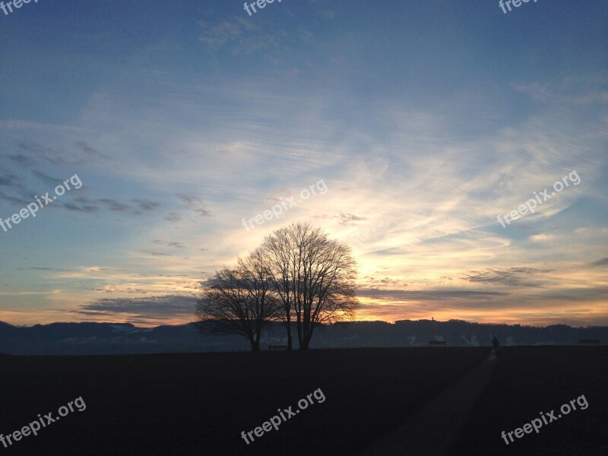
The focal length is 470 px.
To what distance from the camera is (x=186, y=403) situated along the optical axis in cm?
1891

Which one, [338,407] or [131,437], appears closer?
[131,437]

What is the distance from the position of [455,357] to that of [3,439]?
40.4 metres

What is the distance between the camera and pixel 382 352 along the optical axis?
5397 centimetres

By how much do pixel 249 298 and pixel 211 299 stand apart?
17.1 feet

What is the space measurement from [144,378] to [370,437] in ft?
52.7

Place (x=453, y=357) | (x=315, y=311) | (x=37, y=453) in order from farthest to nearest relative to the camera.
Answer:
(x=315, y=311) → (x=453, y=357) → (x=37, y=453)

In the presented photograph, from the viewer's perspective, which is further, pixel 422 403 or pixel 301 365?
pixel 301 365

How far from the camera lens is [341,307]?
62.0m

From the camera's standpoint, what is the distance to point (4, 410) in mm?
17609

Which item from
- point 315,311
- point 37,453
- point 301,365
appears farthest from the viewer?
point 315,311

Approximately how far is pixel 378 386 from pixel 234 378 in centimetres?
817

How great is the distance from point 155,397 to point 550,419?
52.0 feet

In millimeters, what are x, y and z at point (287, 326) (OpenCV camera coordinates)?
(-2168, 13059, 62219)

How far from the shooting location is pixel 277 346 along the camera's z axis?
74.4 meters

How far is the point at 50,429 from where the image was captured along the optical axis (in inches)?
599

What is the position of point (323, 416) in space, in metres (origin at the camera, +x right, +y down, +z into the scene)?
(0.72, 7.03, 17.52)

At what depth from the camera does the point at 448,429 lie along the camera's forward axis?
49.4 ft

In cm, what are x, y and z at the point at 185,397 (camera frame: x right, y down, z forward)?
(-516, 734, 2036)

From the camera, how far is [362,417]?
56.2 feet

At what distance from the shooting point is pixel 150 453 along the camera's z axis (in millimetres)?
12750

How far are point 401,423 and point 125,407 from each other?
10452 millimetres

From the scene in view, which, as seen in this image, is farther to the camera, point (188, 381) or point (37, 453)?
point (188, 381)
